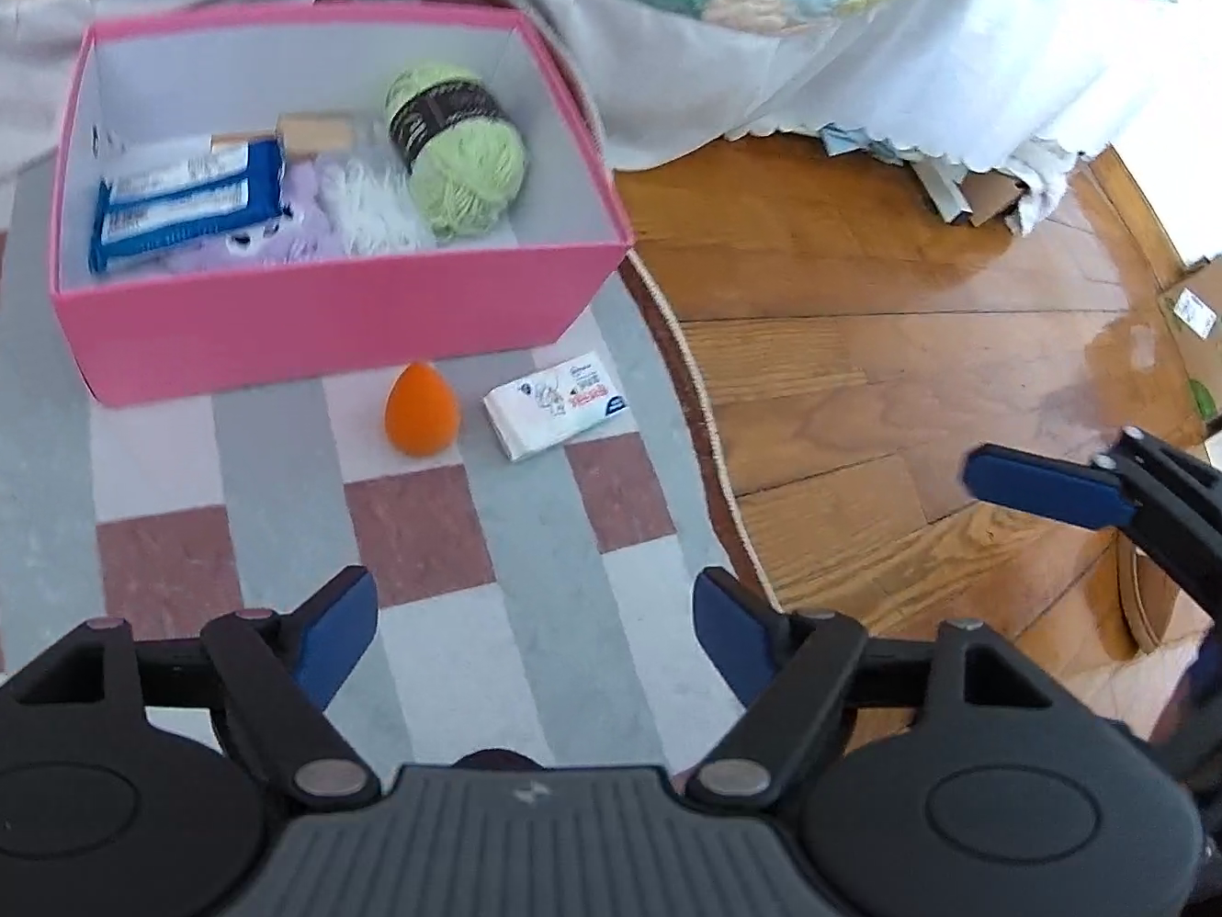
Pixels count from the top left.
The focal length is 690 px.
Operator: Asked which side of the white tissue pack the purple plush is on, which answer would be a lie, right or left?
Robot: right
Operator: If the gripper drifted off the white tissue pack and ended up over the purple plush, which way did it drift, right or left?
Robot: left
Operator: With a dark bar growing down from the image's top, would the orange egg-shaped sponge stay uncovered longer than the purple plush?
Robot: yes
